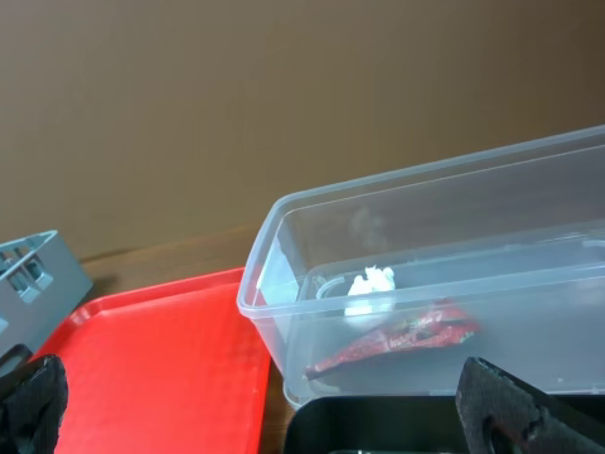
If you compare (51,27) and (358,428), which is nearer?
(358,428)

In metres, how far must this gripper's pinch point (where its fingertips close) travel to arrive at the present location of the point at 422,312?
0.167

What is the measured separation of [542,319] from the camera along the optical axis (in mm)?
235

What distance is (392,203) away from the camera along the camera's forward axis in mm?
395

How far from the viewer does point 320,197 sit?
0.398m

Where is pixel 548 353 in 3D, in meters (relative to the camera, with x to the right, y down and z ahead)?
(0.141, 0.073, 0.249)

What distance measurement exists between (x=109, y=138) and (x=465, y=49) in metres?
0.495

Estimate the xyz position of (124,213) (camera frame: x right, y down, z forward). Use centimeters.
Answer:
(-29.2, -2.2, 64.3)

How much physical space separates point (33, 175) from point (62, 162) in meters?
0.065

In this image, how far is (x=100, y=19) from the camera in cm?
51.0

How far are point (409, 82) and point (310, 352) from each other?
382 millimetres

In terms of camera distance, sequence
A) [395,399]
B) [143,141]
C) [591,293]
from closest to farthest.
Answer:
[591,293], [395,399], [143,141]

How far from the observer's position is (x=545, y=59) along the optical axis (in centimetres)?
50.2

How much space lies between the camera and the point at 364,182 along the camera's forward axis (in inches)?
15.50

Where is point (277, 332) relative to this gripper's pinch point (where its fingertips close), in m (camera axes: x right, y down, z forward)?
(-0.007, 0.035, 0.178)

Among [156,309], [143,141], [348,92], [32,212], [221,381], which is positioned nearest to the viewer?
[221,381]

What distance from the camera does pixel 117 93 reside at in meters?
0.554

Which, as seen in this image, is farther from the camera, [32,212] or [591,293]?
[32,212]

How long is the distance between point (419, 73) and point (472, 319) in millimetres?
369

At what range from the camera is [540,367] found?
256mm

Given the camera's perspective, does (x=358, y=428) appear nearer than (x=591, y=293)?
No

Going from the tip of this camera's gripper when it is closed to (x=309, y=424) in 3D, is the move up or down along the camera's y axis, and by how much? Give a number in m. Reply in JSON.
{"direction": "down", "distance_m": 0.089}

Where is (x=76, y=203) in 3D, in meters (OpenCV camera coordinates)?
(-0.375, -0.039, 0.642)

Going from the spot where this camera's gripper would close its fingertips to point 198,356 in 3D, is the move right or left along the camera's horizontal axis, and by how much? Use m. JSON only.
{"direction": "left", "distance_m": 0.092}

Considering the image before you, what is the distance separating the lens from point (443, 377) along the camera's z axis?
269mm

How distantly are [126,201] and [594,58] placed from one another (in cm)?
64.8

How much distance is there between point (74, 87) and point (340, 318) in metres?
0.526
